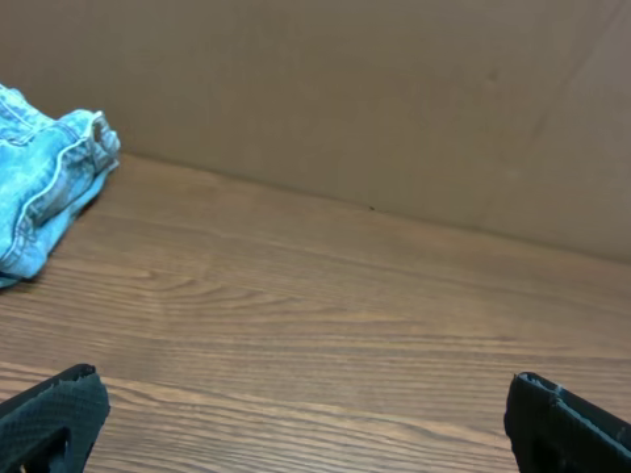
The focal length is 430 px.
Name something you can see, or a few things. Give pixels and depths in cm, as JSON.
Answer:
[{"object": "brown cardboard wall", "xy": [384, 91], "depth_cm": 54.9}]

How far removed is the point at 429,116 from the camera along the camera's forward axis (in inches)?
22.51

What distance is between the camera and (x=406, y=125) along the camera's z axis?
1.896ft

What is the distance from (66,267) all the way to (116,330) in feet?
0.298

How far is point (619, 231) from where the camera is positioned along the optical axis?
2.297 feet

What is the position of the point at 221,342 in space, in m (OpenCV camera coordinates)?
(-0.075, 0.084, 0.338)

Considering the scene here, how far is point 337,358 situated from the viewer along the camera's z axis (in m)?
0.357

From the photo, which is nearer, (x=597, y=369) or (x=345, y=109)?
(x=597, y=369)

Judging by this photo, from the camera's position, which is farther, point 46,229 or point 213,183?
point 213,183

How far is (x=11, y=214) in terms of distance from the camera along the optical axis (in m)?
0.317

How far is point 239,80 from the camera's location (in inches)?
21.11

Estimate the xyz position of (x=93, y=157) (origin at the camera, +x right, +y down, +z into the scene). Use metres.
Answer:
(-0.227, -0.082, 0.431)

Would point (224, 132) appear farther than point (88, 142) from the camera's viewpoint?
Yes

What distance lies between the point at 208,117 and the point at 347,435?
1.416ft

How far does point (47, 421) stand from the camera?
0.075 meters

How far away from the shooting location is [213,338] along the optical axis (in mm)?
339

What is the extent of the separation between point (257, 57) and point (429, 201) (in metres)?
0.323

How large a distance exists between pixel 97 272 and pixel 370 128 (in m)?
0.382
